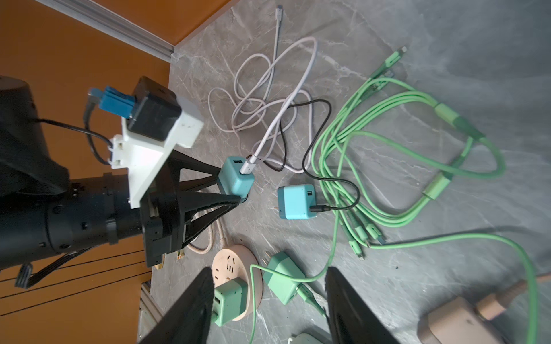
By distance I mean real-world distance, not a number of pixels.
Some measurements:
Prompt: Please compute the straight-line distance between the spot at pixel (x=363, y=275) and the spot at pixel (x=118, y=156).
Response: 10.2 inches.

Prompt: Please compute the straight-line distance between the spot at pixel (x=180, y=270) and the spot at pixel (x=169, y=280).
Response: 2.9 inches.

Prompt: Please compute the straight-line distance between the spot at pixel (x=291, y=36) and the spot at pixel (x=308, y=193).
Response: 9.1 inches.

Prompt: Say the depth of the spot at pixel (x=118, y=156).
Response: 5.9 inches.

